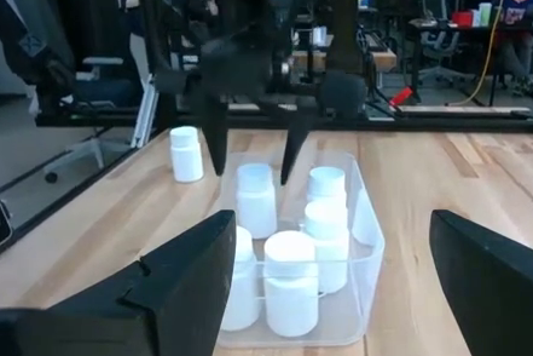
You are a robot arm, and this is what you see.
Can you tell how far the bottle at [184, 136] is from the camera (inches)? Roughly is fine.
21

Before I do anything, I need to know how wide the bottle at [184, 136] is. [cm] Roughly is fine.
4

